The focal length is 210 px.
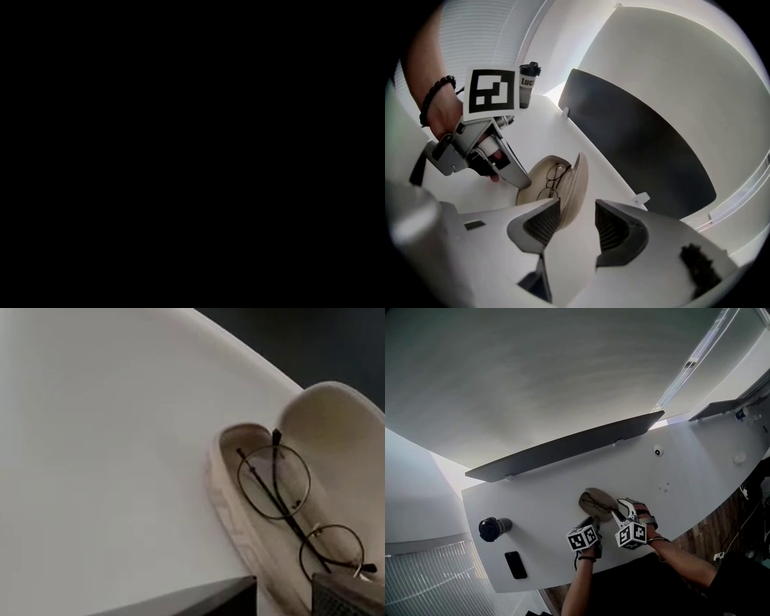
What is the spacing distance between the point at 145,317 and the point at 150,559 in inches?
8.73

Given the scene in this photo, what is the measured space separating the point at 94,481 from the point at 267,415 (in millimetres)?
183

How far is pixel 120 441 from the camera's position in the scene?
0.417ft

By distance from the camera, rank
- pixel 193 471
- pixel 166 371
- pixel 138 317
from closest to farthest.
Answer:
1. pixel 193 471
2. pixel 166 371
3. pixel 138 317

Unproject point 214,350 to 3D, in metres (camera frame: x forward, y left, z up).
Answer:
(0.243, -0.018, 0.130)

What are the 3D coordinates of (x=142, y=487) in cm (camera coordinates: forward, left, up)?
(11.8, 2.6, -1.3)

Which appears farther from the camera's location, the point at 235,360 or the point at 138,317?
the point at 235,360

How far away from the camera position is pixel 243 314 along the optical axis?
9.24 inches

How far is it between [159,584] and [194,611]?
0.079 ft

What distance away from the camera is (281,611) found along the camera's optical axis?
11.0cm

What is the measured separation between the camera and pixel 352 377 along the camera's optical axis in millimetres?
250

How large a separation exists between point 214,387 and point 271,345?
128mm

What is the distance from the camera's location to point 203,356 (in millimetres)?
224

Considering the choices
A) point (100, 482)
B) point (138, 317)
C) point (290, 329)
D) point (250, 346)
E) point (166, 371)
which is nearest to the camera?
point (100, 482)

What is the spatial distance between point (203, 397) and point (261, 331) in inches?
5.78

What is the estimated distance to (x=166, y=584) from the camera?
0.312 feet

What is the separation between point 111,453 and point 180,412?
6.2 cm

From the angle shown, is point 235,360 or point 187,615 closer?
point 187,615

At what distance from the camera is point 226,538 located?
12.2 centimetres

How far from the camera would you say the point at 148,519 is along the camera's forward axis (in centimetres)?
11.0

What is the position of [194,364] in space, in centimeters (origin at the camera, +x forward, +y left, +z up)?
(20.7, 0.2, 9.3)

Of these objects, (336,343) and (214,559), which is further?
(336,343)

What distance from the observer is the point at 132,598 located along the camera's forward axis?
0.283 ft
